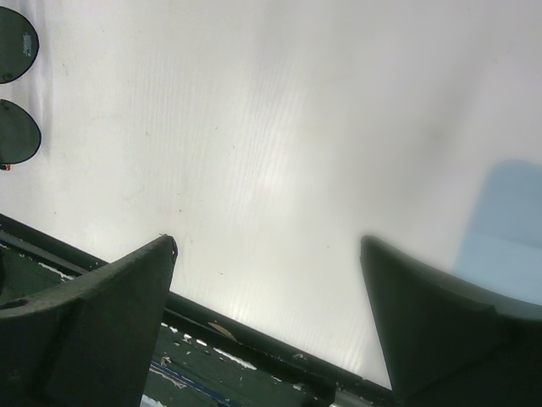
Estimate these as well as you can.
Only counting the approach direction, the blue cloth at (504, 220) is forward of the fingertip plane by 4.2 cm.
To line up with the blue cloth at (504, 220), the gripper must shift right.
